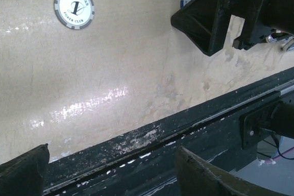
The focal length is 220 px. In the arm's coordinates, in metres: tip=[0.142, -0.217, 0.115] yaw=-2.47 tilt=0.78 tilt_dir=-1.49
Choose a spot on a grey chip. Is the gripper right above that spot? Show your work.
Grey chip: at (74, 8)
Where the gripper would land: (67, 117)
Offset right in the image ≈ 0.009 m
Offset up in the image ≈ 0.110 m
Image right, in the arm's axes = (cos(yaw), sin(yaw)) = (cos(-2.47), sin(-2.47)) = (-0.783, -0.622)
Image up, in the arm's axes = (-sin(yaw), cos(yaw)) = (0.622, -0.783)
Move = offset right × image right + offset up × image up = 0.009 × (-0.783, -0.622) + 0.110 × (0.622, -0.783) = (0.061, -0.092) m
New position = tip + move = (0.142, -0.217) + (0.061, -0.092) = (0.203, -0.309) m
Length of the move = √(0.061² + (-0.092)²) = 0.110 m
Lined up (within 0.02 m)? 0.110 ≥ 0.02, so no
